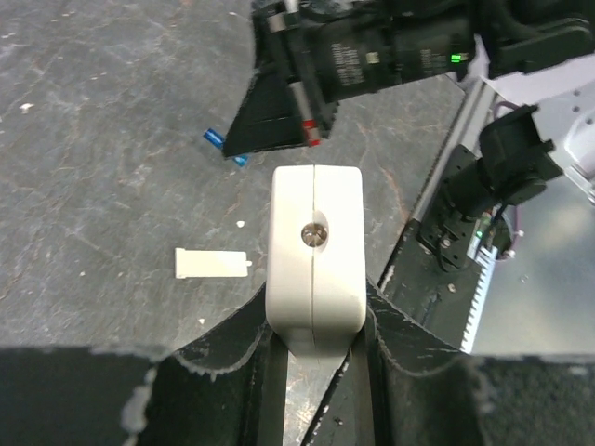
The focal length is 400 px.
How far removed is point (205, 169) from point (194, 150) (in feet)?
0.076

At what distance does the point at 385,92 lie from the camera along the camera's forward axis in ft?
1.859

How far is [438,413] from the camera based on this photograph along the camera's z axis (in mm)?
37

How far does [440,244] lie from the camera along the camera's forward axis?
466mm

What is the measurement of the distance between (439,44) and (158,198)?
10.25 inches

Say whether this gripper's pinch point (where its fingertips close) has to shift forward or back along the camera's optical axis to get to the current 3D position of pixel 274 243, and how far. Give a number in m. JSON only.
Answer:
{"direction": "back", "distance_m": 0.068}

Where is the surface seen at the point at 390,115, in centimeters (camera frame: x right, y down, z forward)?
(12.9, -14.9, 54.9)

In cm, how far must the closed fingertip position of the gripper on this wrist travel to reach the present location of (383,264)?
30.2

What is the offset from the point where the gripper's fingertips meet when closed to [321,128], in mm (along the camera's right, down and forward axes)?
(9, -89, 146)

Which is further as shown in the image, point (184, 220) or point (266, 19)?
point (184, 220)

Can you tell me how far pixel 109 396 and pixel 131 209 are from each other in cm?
34.3

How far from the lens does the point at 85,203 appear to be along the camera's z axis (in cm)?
33.8

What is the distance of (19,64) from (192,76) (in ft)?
0.496

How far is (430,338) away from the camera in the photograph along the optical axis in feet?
0.266

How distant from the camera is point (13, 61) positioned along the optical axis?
364 millimetres

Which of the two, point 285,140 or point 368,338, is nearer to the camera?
point 368,338

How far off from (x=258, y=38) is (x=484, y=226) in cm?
39.2

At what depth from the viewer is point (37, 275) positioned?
0.304 meters

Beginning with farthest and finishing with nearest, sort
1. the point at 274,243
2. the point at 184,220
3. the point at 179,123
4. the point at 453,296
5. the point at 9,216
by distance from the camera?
the point at 453,296
the point at 179,123
the point at 184,220
the point at 9,216
the point at 274,243

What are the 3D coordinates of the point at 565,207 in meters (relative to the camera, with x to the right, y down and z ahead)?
(0.448, -0.026, 0.634)

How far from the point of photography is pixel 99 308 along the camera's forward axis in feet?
1.018

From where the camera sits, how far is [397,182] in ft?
1.640

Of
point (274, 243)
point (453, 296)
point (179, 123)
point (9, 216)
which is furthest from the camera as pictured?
point (453, 296)

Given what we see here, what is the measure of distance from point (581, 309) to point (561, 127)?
12.32 inches

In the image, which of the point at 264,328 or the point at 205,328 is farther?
the point at 205,328

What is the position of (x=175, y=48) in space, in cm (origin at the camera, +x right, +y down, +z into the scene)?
(-13.2, -18.9, 44.3)

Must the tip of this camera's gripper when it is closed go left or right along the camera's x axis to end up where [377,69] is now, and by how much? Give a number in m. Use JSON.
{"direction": "right", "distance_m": 0.047}
